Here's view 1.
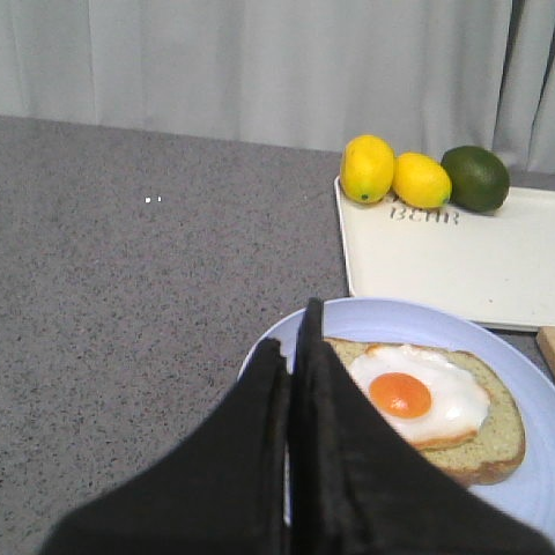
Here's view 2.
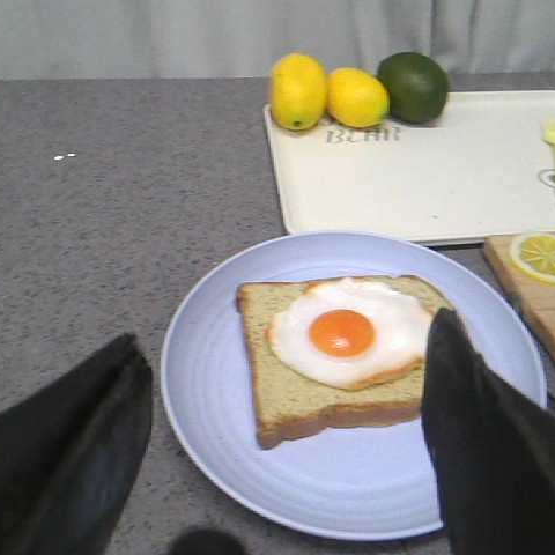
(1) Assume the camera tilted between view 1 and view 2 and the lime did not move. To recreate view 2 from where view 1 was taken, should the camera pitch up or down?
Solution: Down.
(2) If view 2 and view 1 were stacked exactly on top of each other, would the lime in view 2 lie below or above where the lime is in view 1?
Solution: Above.
